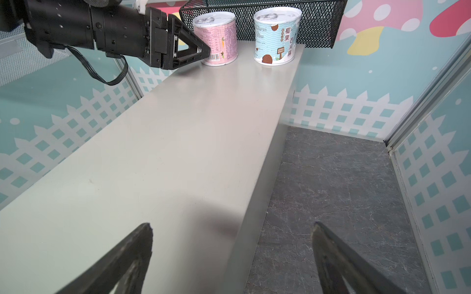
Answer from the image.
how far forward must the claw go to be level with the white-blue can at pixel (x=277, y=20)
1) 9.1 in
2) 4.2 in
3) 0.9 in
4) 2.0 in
1)
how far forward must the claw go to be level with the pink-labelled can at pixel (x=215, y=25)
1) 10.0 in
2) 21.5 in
1)
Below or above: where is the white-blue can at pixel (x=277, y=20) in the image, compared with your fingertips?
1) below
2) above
2)
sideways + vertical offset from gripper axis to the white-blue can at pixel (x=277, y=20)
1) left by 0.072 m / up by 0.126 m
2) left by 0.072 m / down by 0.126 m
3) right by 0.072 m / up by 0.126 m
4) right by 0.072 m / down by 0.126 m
3)
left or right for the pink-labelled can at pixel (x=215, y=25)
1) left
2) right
1)
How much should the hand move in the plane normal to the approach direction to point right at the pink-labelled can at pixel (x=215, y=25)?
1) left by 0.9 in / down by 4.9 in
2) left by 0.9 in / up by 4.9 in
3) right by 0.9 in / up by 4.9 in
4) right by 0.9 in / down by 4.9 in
2)
